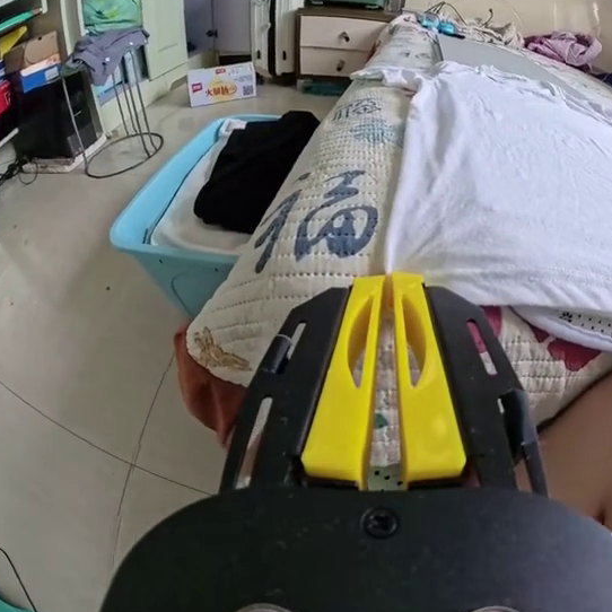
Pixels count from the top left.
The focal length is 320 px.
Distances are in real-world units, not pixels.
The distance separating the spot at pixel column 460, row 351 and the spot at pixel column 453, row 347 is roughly 0.1 in.
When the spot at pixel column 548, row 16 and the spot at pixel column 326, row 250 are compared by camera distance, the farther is the spot at pixel column 548, row 16.
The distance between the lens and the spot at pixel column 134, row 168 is 53.1 in.
